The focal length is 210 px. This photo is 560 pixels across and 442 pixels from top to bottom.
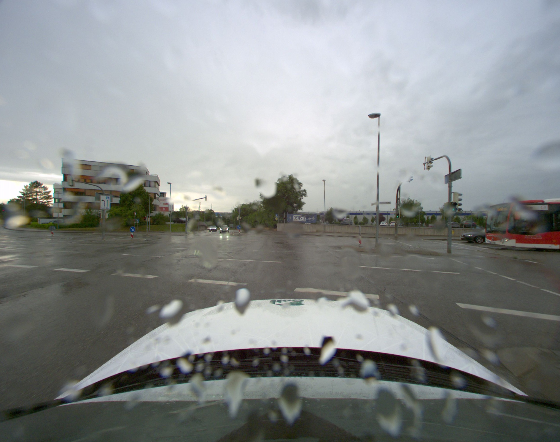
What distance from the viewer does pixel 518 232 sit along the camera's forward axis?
1223 cm

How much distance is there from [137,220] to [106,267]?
45417mm

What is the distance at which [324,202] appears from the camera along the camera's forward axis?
3224 centimetres

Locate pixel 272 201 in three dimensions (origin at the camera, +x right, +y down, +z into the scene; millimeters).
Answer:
(-2447, -3983, 44951)

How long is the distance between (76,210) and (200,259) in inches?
2407

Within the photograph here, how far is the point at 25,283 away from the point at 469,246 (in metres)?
22.0

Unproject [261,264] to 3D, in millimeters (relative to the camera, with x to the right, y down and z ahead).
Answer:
(-849, 1645, 7870)

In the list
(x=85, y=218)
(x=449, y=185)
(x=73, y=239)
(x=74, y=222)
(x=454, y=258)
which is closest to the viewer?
(x=454, y=258)

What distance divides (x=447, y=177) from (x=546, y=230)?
5.97 m

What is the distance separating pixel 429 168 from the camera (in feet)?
49.5

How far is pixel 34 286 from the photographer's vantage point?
543 cm

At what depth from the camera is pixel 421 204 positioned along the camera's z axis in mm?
78148

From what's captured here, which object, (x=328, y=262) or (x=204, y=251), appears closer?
(x=328, y=262)

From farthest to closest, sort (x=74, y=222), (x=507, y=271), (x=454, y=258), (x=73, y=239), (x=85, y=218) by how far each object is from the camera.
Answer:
(x=74, y=222) → (x=85, y=218) → (x=73, y=239) → (x=454, y=258) → (x=507, y=271)

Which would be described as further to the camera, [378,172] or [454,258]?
[378,172]

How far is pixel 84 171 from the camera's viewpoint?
5030cm

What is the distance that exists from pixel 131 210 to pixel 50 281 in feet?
156

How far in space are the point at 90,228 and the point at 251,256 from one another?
55.0 meters

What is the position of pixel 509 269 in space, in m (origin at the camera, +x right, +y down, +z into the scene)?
(7.78, 1.68, 7.21)

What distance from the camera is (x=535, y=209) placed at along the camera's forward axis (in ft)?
39.2

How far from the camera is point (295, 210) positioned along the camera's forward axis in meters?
45.2

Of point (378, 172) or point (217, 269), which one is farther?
point (378, 172)

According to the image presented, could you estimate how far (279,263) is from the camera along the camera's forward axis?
8.05m
